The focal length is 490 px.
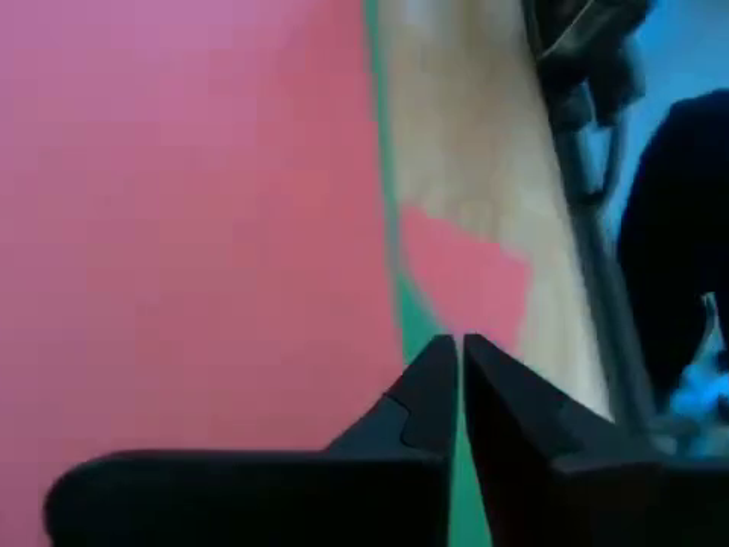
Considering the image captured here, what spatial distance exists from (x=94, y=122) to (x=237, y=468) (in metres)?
0.159

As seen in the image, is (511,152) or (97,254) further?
(511,152)

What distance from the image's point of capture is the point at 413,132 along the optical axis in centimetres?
19.5

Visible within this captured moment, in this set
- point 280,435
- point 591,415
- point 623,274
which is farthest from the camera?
point 623,274

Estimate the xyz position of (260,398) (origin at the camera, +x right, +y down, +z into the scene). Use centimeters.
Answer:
(-2.8, 3.4, 13.6)

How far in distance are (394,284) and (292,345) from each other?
3.9 centimetres

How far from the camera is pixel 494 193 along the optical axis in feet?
0.629

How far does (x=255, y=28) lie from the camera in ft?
0.648

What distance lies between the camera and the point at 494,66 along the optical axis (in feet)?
0.742

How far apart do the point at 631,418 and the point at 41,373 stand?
0.178 m

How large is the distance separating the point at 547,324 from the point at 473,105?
10.1 centimetres

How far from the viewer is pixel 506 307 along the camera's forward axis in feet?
0.557

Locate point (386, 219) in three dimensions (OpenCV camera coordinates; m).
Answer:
(0.008, -0.019, 0.173)

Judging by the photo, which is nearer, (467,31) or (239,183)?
(239,183)

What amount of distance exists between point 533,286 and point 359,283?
0.067 m

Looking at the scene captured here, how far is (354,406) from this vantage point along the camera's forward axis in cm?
14.1

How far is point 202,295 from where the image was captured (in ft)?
0.475

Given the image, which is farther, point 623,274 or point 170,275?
point 623,274

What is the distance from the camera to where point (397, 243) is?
170 millimetres

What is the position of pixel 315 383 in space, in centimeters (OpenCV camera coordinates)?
(-1.4, 3.1, 14.1)

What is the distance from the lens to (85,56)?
0.172 metres

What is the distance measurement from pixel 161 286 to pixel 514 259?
119 mm

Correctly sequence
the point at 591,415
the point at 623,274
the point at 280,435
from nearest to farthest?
the point at 591,415 → the point at 280,435 → the point at 623,274
